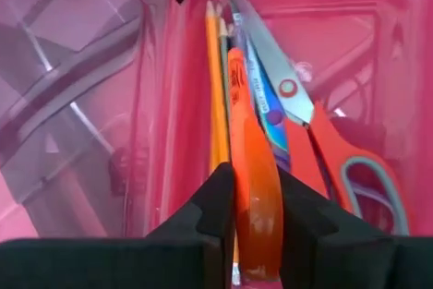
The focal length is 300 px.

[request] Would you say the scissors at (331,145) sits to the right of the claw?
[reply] Yep.
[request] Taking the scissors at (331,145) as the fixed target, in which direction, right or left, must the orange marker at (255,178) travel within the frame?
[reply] right
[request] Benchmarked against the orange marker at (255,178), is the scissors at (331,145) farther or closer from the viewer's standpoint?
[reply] farther
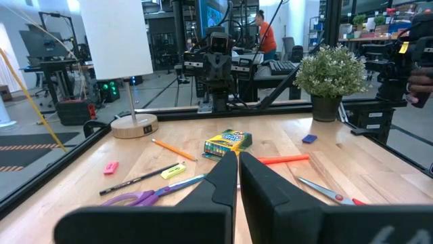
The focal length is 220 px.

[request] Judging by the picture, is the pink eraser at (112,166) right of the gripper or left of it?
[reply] left
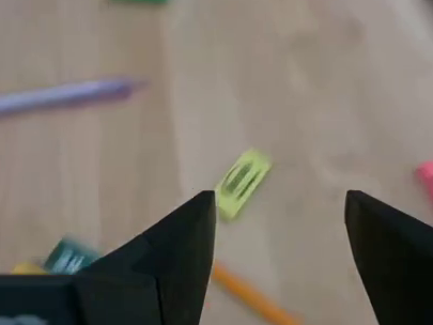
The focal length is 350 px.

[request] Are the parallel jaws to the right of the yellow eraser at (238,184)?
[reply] Yep.
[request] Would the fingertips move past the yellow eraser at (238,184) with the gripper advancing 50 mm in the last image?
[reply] Nope.
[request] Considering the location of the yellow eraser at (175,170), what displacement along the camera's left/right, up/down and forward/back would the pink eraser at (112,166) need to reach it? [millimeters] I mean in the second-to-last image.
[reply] right by 142, down by 3 and back by 27
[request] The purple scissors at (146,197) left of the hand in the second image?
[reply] Yep.
